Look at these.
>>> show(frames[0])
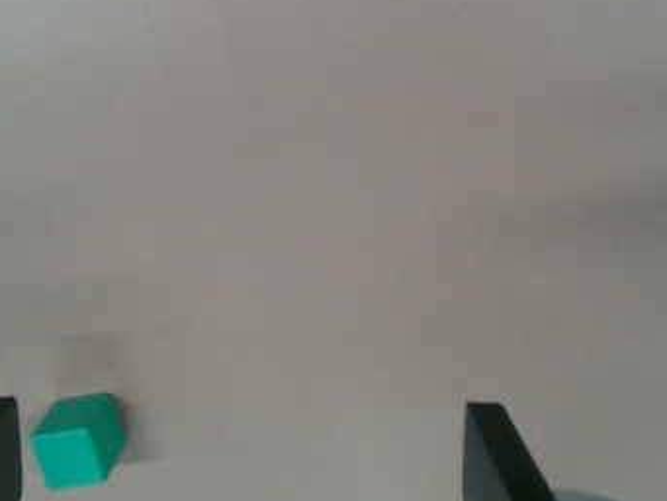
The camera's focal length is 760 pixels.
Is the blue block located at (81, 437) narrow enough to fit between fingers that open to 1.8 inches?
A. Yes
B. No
B. No
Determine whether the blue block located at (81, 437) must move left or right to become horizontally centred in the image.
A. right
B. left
A. right
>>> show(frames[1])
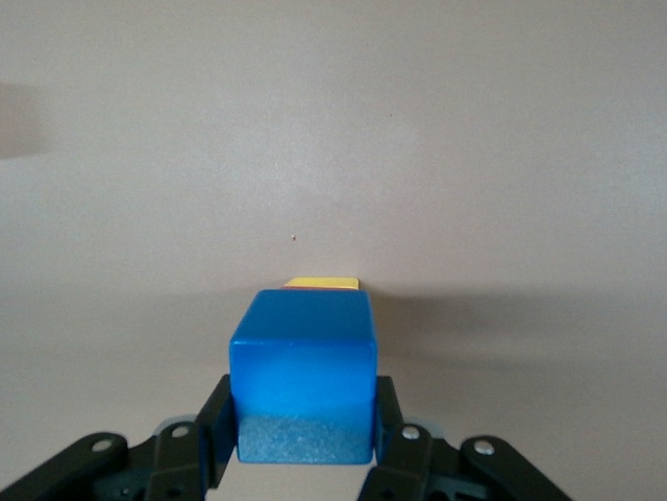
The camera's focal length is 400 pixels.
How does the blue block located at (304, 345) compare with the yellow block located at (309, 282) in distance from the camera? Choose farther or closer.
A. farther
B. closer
B. closer
